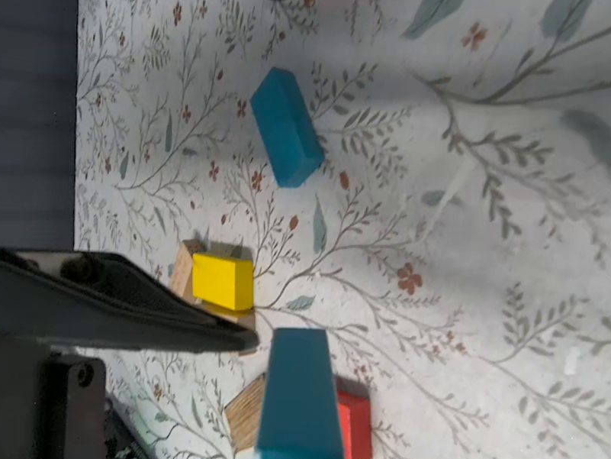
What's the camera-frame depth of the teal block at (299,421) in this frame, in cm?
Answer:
Around 8.9 cm
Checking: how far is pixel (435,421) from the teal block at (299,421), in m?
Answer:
Around 0.163 m
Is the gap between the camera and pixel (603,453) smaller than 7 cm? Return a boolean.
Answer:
False
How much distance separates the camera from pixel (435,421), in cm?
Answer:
Around 23.1 cm
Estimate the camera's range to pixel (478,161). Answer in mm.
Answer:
Around 212 mm
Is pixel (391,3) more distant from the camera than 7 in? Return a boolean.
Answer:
True
